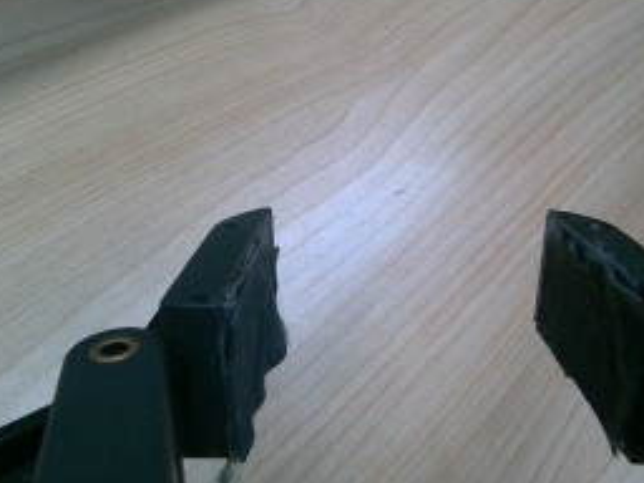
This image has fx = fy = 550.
Input: Tell me the distance between the camera and the spot at x=386, y=464.
[1] 45.6 cm
[2] 82.0 cm
[3] 25.4 cm
[4] 14.1 cm
Output: [4] 14.1 cm
Input: Tell me the distance between the camera and the spot at x=358, y=235.
[1] 29.3 cm
[2] 9.9 cm
[3] 17.1 cm
Output: [3] 17.1 cm
Input: Tell me the distance between the camera and the spot at x=642, y=76.
[1] 22.9 cm
[2] 32.3 cm
[3] 16.3 cm
Output: [1] 22.9 cm
Input: Tell me the distance between the camera and the spot at x=23, y=91.
[1] 30.0 cm
[2] 17.5 cm
[3] 51.3 cm
[4] 10.2 cm
Output: [2] 17.5 cm
Input: Tell me the distance between the camera and the spot at x=494, y=104.
[1] 37.7 cm
[2] 20.6 cm
Output: [2] 20.6 cm
Input: Tell me the distance between the camera and the spot at x=23, y=376.
[1] 7.8 cm
[2] 24.5 cm
[3] 13.8 cm
Output: [3] 13.8 cm
Input: How far off is the spot at x=23, y=91 from the spot at x=386, y=464?
[1] 7.2 cm
[2] 33.5 cm
[3] 72.2 cm
[4] 15.5 cm
Output: [4] 15.5 cm
